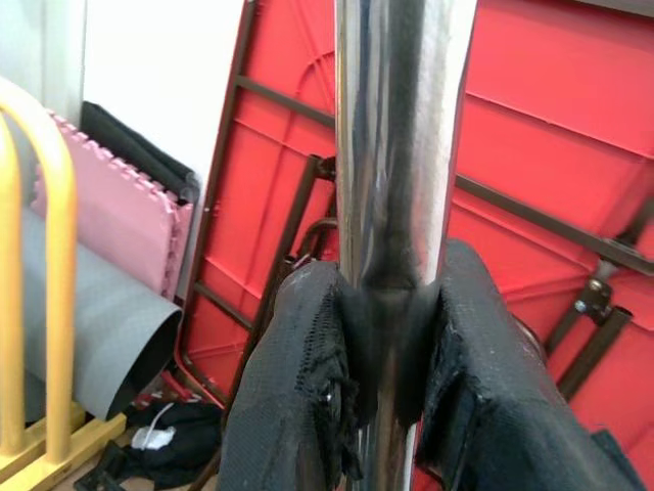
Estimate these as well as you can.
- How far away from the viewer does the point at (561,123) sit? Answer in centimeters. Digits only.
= 47.1
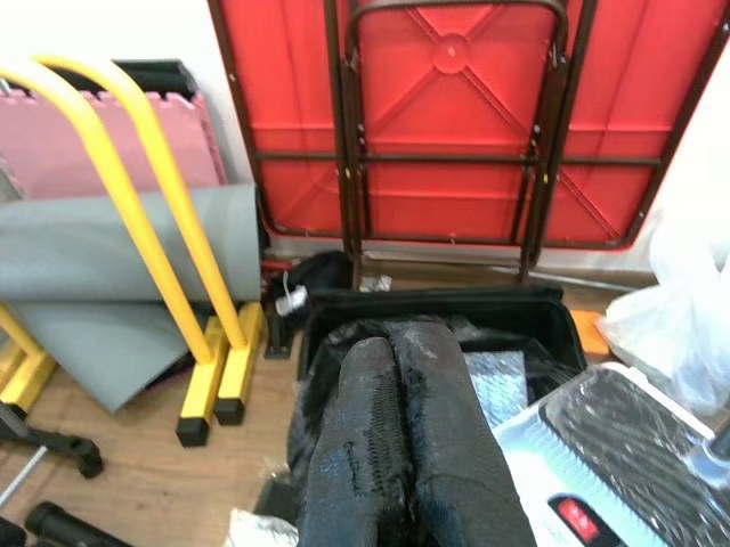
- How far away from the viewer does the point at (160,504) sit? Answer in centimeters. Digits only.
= 92.0
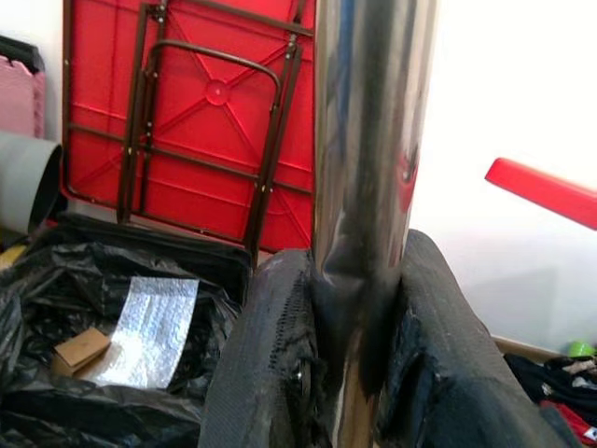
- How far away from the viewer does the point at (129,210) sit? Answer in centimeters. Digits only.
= 116.2
